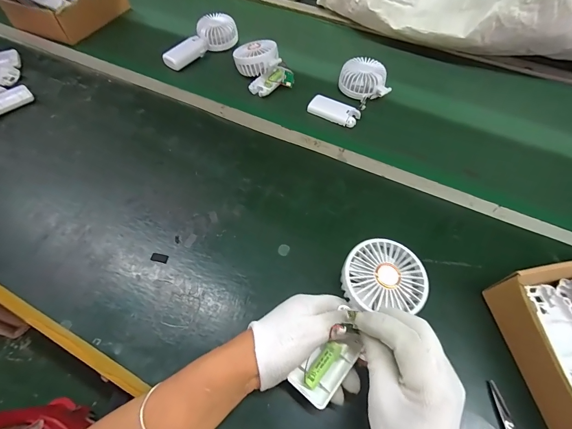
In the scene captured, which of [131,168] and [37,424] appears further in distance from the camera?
[37,424]

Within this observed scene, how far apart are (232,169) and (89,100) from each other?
318 mm

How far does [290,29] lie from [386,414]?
84.2 centimetres

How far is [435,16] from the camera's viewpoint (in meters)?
0.71

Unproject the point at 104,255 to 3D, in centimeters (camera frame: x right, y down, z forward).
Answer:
(-24.5, 5.6, 41.7)

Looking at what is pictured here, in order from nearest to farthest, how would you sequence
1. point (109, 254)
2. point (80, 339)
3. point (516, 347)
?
point (516, 347), point (80, 339), point (109, 254)

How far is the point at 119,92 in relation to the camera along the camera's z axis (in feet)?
1.90

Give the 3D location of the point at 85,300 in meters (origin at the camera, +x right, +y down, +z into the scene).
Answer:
(-0.248, 0.107, 0.383)

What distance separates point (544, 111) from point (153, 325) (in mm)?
911

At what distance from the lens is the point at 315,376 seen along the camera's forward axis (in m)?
0.30

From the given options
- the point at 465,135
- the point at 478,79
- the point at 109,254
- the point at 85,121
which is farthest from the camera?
the point at 478,79

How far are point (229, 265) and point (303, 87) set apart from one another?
0.39 metres

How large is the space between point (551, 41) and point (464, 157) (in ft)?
0.87

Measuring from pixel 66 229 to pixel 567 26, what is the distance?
918mm

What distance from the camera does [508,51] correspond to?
25.31 inches

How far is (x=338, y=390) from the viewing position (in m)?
0.30

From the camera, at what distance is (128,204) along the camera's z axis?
1.525 ft

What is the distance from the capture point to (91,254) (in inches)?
16.41

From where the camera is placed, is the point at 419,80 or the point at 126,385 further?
the point at 419,80

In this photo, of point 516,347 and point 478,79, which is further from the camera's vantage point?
point 478,79

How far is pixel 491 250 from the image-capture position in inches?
16.10

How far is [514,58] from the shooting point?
2.205 ft

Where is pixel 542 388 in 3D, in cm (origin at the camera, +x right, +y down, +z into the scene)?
(25.5, 17.4, 30.8)
